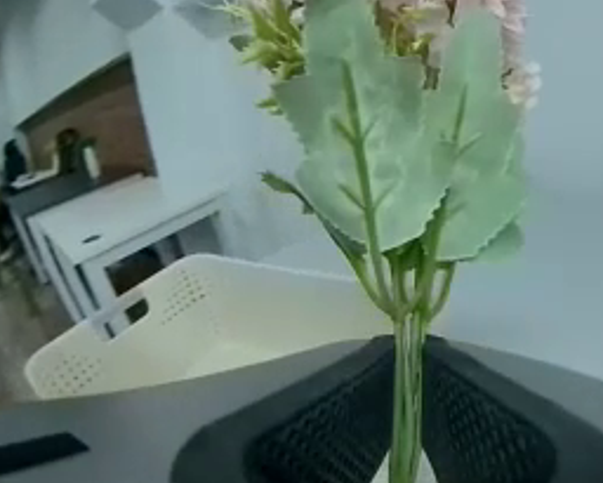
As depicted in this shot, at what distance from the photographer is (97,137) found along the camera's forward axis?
266.6 cm

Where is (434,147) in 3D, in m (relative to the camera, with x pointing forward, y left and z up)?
(0.096, -0.038, 0.027)

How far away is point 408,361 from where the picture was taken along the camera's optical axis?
0.366 ft

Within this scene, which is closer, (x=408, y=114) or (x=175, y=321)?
(x=408, y=114)

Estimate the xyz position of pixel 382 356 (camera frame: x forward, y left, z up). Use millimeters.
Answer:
(108, -23, -36)

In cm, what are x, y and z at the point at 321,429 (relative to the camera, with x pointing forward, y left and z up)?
(8.6, -0.3, -4.6)

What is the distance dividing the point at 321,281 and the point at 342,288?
0.026 meters

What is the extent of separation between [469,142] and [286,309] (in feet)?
1.212

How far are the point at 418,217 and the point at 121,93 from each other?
101.27 inches

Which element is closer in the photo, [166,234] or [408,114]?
[408,114]

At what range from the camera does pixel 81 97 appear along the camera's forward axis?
2.640 meters

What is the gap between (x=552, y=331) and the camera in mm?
373

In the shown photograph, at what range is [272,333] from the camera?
47.7 centimetres

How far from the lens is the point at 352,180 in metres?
0.104

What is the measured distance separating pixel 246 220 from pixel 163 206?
0.461 m

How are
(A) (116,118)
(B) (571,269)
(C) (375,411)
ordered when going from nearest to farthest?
(C) (375,411) < (B) (571,269) < (A) (116,118)

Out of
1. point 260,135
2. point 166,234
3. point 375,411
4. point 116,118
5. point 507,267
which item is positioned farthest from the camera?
point 116,118

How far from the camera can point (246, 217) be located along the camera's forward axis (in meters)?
1.728

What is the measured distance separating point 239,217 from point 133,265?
47.32 inches

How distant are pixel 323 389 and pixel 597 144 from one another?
928 millimetres

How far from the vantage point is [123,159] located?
8.135 ft

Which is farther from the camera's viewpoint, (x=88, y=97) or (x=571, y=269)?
(x=88, y=97)

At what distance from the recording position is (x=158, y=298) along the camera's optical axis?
45.7cm
